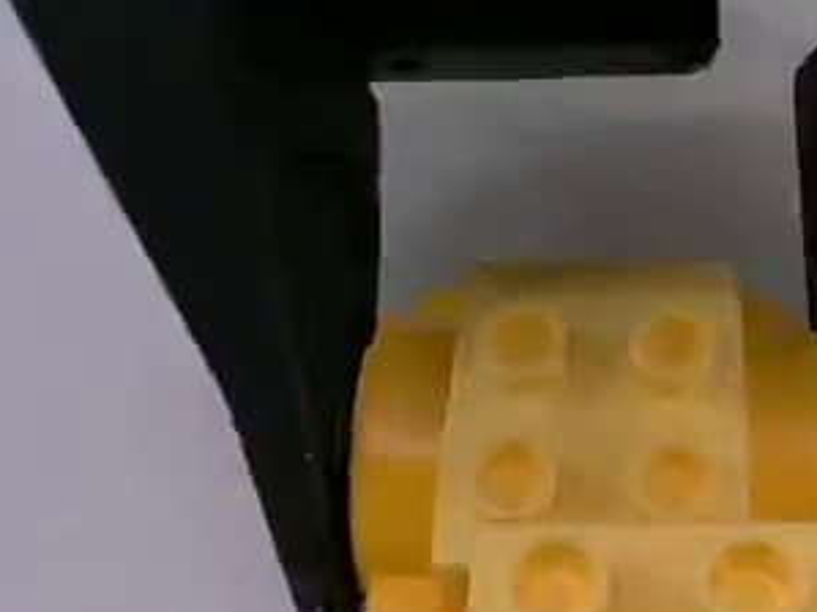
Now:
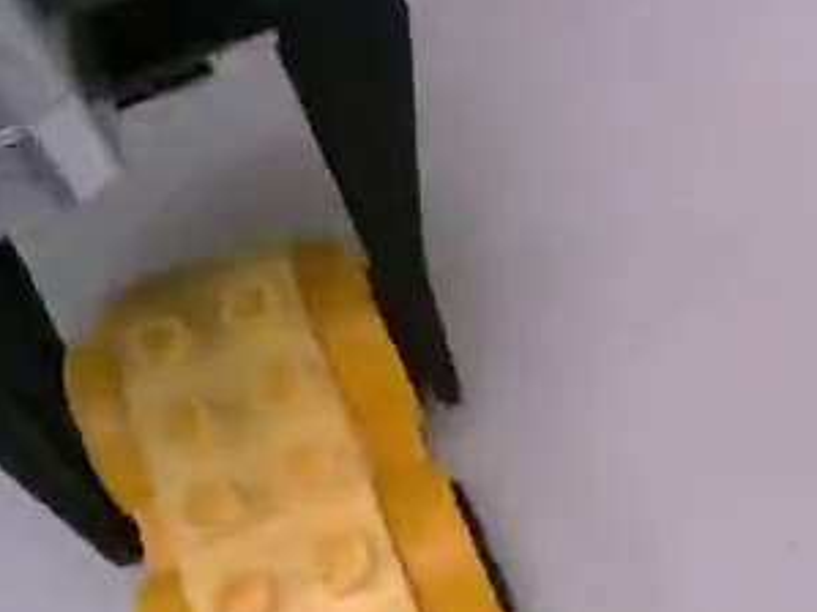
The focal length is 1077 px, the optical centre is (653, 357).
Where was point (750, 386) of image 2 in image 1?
out of view
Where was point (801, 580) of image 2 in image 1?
out of view
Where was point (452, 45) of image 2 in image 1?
out of view
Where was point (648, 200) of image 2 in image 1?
out of view
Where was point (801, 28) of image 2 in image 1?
out of view
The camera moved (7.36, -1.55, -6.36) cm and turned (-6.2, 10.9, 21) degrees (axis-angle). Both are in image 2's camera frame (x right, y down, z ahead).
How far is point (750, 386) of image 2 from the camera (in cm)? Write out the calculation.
In image 1: out of view, so can't triangulate
Depth by eye: about 22.2 cm
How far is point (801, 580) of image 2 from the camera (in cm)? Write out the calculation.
In image 1: out of view, so can't triangulate
Depth by eye: about 20.4 cm
